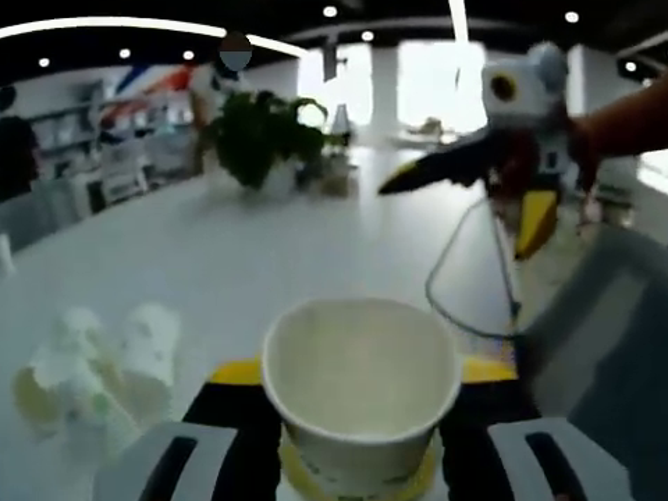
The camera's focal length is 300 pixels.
Range to the potted plant located at (263, 138) in millimeters? Number only. Answer: 661
Estimate the real-world distance between the potted plant located at (263, 138) and the white paper cup located at (361, 394). Measure in millimeters. Number only. Answer: 653
Pick the farther one: the white paper cup located at (361, 394) or the surface at (139, 177). Answer: surface at (139, 177)
